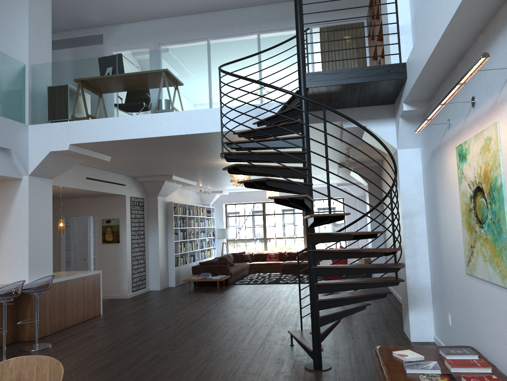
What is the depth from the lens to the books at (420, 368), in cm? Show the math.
Edges: (404, 367), (440, 367)
Physical size parallel to the image plane ~ 27.2 cm
Size in the image = 440 - 404 = 36 px
Focal length ~ 440 px
Depth = focal length * physical size / size in the image = 440 * 27.2 / 36 = 332.4 cm
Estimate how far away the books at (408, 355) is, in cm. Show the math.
Edges: (394, 356), (422, 355)
Physical size parallel to the image plane ~ 23.1 cm
Size in the image = sqrt((422 - 394)**2 + (356 - 355)**2) = 28 px
Depth = focal length * physical size / size in the image = 440 * 23.1 / 28 = 363.0 cm
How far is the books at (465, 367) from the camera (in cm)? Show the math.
Edges: (445, 365), (491, 366)
Physical size parallel to the image plane ~ 34.2 cm
Size in the image = sqrt((491 - 445)**2 + (366 - 365)**2) = 46 px
Depth = focal length * physical size / size in the image = 440 * 34.2 / 46 = 327.1 cm
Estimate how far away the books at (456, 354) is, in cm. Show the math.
Edges: (439, 353), (477, 353)
Physical size parallel to the image plane ~ 31.1 cm
Size in the image = 477 - 439 = 38 px
Depth = focal length * physical size / size in the image = 440 * 31.1 / 38 = 360.1 cm
